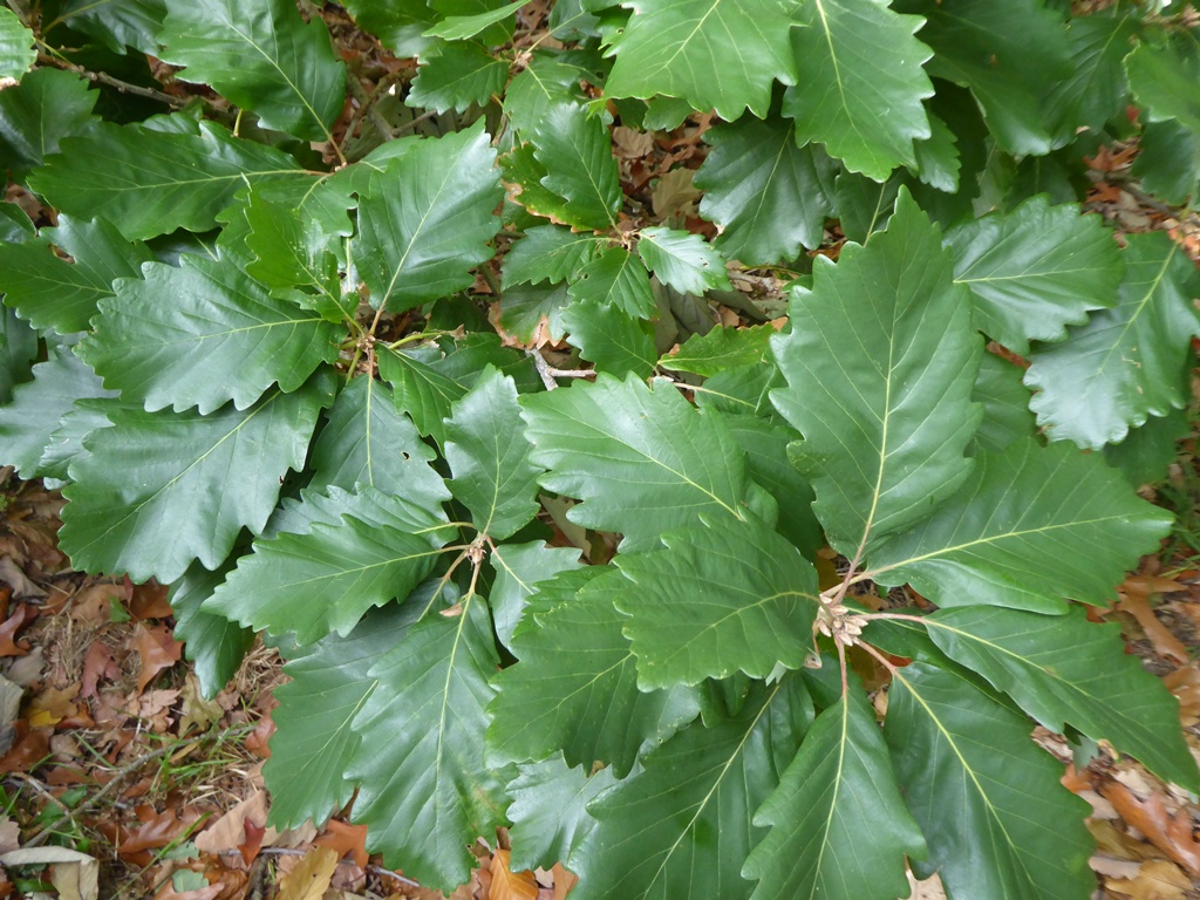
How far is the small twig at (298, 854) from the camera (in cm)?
101.2
